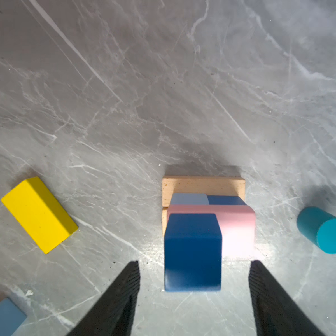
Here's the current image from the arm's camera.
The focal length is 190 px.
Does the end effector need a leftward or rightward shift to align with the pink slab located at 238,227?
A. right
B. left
A
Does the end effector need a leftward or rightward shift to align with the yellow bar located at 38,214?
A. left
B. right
A
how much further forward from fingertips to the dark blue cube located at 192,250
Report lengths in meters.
0.006 m.
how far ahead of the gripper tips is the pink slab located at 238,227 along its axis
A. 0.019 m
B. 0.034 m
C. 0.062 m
B
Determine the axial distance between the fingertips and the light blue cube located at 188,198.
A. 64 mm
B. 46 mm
A
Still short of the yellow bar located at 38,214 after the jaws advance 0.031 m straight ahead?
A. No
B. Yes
B
